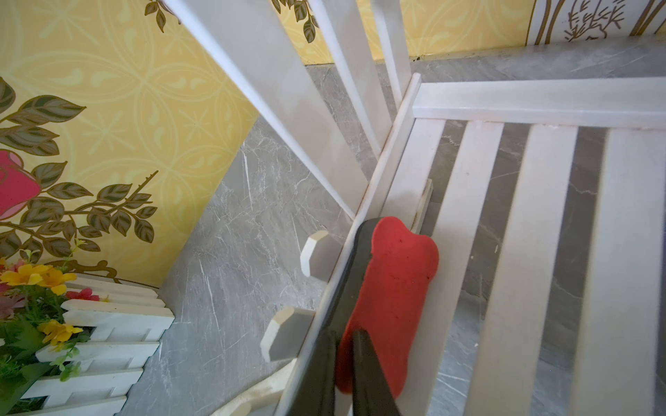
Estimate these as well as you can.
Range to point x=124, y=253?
Approx. 15in
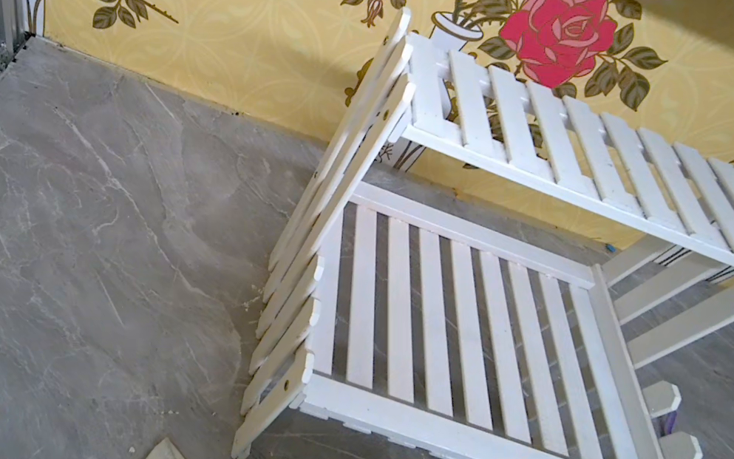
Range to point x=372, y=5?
Approx. 23in
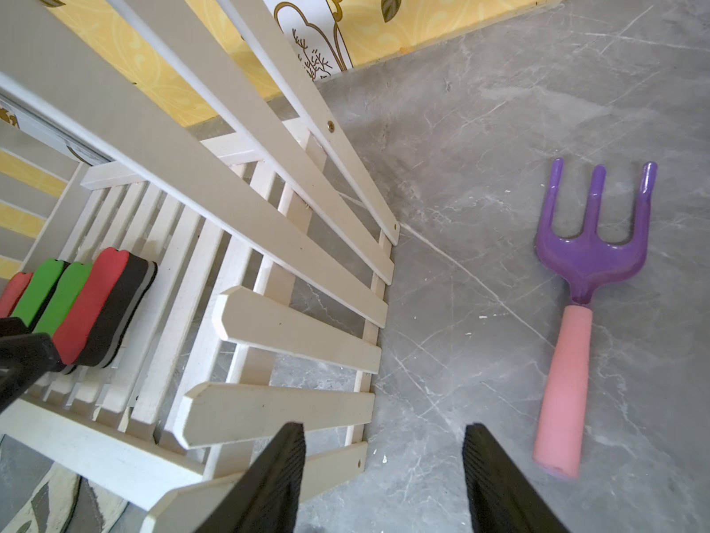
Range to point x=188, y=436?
Approx. 4in
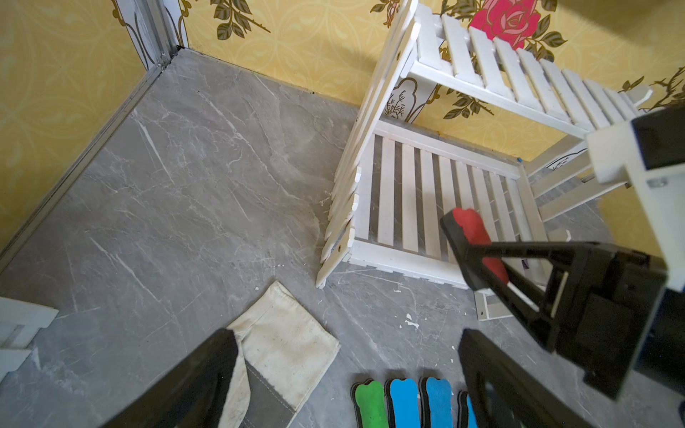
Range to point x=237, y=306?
Approx. 13in
